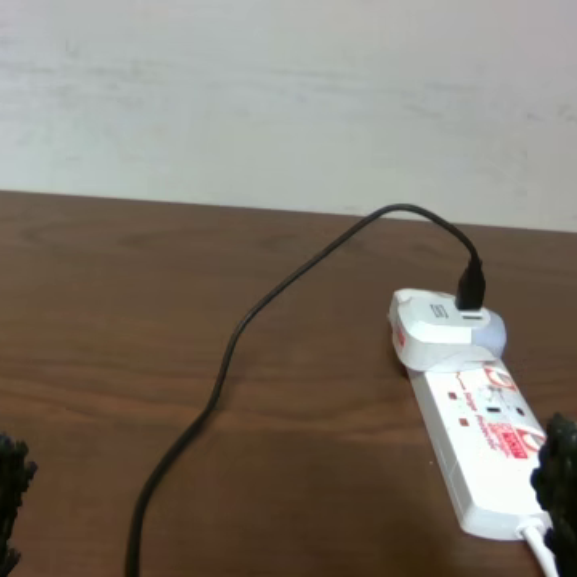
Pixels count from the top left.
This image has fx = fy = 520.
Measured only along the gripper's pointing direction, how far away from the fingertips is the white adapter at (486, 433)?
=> 0.158m
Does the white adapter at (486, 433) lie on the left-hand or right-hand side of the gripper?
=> Right
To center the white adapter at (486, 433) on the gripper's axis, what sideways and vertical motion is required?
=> 0.122m to the right, then 0.124m down
